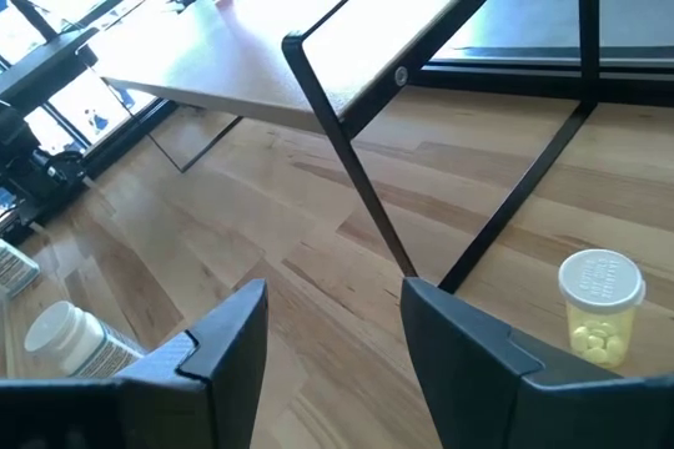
Moving forward 11 cm along where it's aimed, does the hand stay short of the yellow bottle? -> no
Estimate the left/right move needed to align the gripper with the yellow bottle. -> Should be 10.7 cm to the right.
